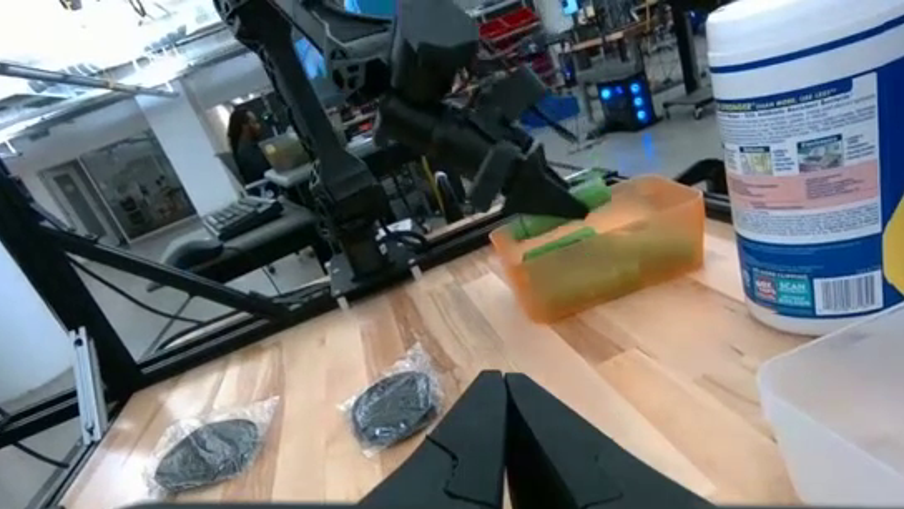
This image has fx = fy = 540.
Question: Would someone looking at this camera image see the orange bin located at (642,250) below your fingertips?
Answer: no

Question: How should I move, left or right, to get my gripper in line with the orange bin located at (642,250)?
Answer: right

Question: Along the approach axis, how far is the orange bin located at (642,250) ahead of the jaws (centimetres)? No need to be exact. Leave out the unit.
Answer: 37

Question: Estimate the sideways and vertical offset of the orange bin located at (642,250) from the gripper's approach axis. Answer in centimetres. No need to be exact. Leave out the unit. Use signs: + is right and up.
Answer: 16, -7

